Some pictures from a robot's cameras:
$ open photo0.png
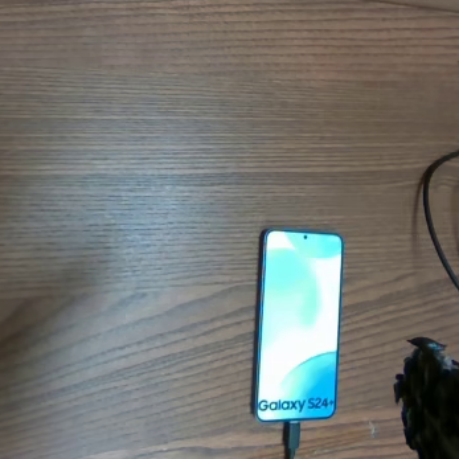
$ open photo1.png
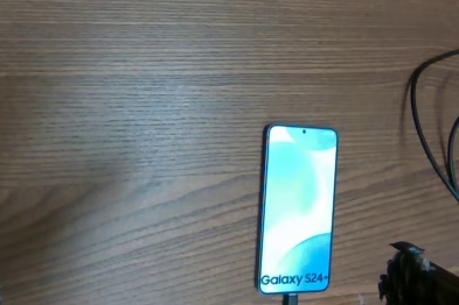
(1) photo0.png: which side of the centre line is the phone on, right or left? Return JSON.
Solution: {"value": "right"}
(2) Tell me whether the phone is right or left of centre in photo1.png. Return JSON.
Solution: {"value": "right"}
